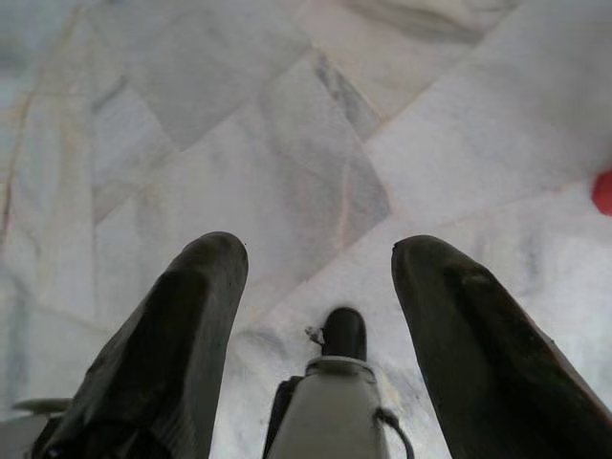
Depth estimate for pixel (162, 144), please.
=> 75.1 cm
At what distance from the camera does pixel (508, 274) appear?
=> 62.7 cm
Straight-line distance, pixel (162, 144) to pixel (508, 274)?
=> 66.0 cm
Distance between pixel (338, 200) and pixel (42, 252) please
=> 58.8 cm
How far are pixel (130, 49) and pixel (57, 283) from each other?
=> 49.8 cm
